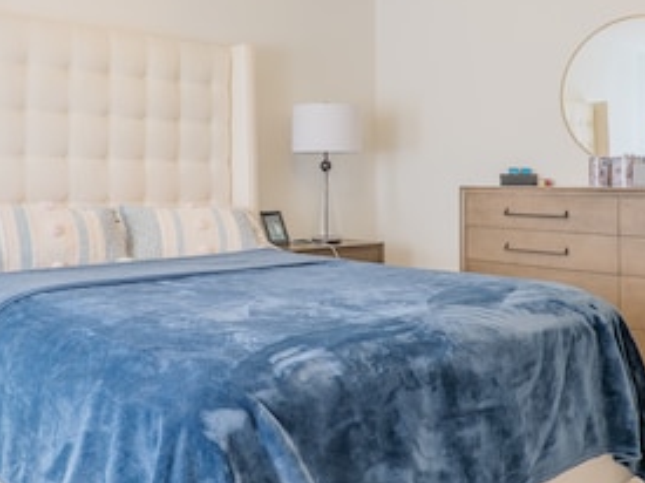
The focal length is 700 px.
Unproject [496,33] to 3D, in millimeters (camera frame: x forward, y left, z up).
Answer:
(4068, -1012, 1226)

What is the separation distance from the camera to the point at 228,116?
147 inches

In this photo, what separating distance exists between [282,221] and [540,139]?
1512mm

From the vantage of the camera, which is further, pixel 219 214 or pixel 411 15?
pixel 411 15

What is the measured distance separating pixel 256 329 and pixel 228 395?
0.35 meters

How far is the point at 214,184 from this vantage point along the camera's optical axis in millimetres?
3722

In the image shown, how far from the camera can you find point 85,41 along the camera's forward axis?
3158 millimetres

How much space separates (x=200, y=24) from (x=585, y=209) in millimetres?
2191

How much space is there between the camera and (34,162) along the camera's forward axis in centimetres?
306

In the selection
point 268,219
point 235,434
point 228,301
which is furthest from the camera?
point 268,219

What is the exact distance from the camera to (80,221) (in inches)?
113

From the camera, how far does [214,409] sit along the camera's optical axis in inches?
49.3

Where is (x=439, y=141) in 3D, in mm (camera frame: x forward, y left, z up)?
(4403, -727, 636)

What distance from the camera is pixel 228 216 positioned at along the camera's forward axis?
10.8ft

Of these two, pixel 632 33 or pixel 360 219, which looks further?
pixel 360 219

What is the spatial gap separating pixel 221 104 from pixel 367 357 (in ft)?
8.10

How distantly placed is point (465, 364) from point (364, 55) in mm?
3349

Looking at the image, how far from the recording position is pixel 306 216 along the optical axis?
439 centimetres

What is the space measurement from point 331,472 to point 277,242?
255 cm

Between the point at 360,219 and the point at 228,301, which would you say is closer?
the point at 228,301

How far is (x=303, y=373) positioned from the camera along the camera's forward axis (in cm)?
141

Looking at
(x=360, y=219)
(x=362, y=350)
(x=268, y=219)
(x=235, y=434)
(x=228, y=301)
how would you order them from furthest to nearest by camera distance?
(x=360, y=219) → (x=268, y=219) → (x=228, y=301) → (x=362, y=350) → (x=235, y=434)

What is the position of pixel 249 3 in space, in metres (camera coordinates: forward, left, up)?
(3.96, 0.43, 1.39)
